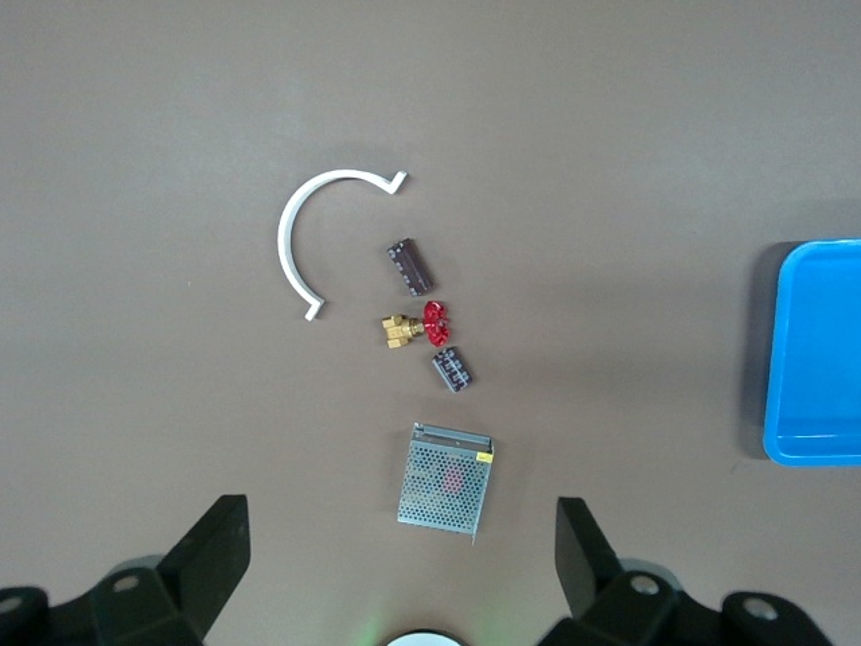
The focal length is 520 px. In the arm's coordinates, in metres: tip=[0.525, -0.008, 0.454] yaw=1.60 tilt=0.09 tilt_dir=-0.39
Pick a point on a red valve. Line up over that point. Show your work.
Red valve: pixel (435, 322)
Where the gripper would land: (439, 319)
Error right in the image ≈ -0.005 m
Error up in the image ≈ -0.002 m
Image right, in the arm's axes = (cos(yaw), sin(yaw)) = (cos(1.60), sin(1.60)) = (-0.029, 1.000)
Image up, in the arm's axes = (-sin(yaw), cos(yaw)) = (-1.000, -0.029)
Move = error right × image right + error up × image up = -0.005 × (-0.029, 1.000) + (-0.002) × (-1.000, -0.029) = (0.002, -0.005) m
Target = tip + move = (0.525, -0.008) + (0.002, -0.005) = (0.527, -0.013) m
Distance to move = √(0.002² + (-0.005)²) = 0.005 m
Lined up already (within 0.02 m)? 0.005 < 0.02, so yes
